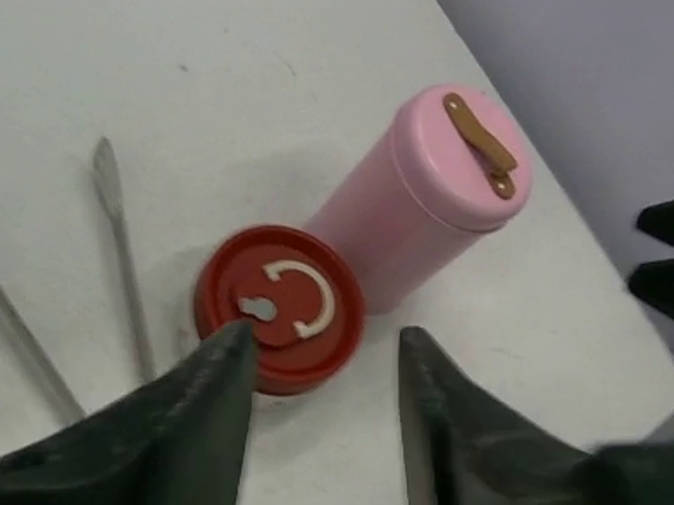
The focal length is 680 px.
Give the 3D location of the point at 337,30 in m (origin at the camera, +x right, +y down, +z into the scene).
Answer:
(0.000, -0.236, 0.721)

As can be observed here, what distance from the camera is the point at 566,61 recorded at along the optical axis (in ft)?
2.606

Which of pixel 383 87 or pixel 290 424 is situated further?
pixel 383 87

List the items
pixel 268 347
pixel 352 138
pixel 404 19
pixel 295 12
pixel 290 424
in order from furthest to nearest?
pixel 404 19, pixel 295 12, pixel 352 138, pixel 290 424, pixel 268 347

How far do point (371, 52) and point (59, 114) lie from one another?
0.349 meters

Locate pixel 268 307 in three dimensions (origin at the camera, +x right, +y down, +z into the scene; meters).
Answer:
(-0.044, 0.036, 0.438)

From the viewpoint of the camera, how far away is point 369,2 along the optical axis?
775mm

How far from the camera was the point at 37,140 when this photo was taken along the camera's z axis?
490 mm

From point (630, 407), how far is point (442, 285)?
23.4 centimetres

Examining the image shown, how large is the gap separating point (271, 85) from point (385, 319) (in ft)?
0.800

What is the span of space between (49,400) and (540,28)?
2.231 ft

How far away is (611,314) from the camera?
715mm

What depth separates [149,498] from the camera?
87 mm

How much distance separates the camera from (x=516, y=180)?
463 millimetres

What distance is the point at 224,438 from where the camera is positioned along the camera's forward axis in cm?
13.7

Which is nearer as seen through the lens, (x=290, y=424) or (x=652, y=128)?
(x=290, y=424)

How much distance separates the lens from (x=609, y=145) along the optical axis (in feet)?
2.563

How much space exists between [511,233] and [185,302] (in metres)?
0.363

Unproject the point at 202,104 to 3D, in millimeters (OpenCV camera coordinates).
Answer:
(-115, -127, 582)

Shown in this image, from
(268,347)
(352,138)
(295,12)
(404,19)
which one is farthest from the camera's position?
(404,19)

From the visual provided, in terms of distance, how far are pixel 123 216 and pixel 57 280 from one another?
0.231ft

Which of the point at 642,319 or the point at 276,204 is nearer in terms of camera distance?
the point at 276,204

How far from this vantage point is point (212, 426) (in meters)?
0.123
